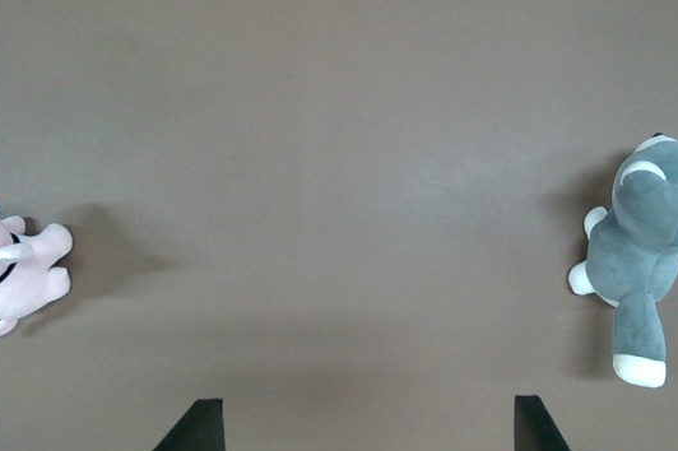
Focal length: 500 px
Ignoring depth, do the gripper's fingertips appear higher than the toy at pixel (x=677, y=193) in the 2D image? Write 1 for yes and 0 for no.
0.
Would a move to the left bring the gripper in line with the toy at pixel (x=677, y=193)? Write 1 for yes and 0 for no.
0
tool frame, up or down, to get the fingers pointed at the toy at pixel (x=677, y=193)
It's up.
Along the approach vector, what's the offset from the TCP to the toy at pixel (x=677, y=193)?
About 321 mm, forward only.
